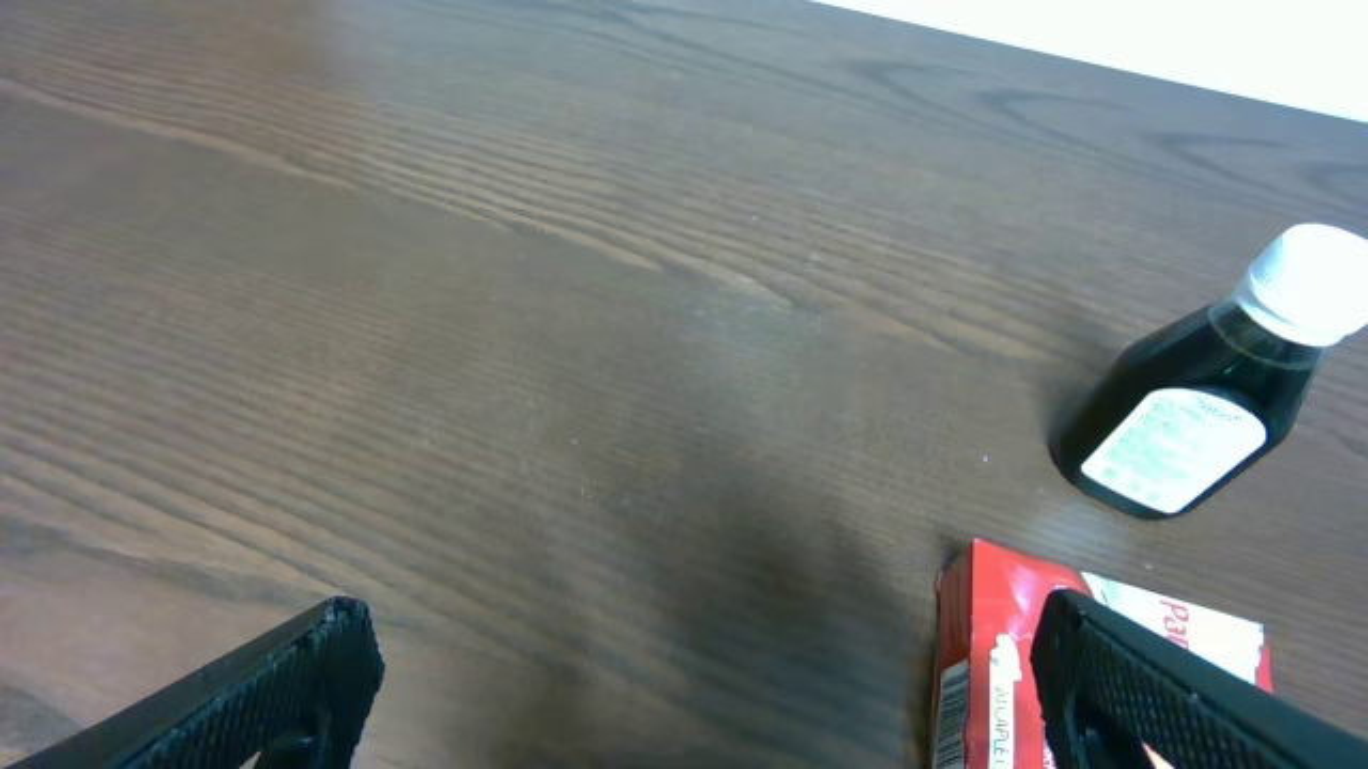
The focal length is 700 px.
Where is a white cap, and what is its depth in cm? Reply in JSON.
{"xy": [1309, 285], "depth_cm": 18.7}
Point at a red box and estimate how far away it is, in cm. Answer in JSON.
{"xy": [1022, 667], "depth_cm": 8.4}
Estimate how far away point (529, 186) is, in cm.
35.3
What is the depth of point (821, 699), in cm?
20.8
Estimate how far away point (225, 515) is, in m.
0.226
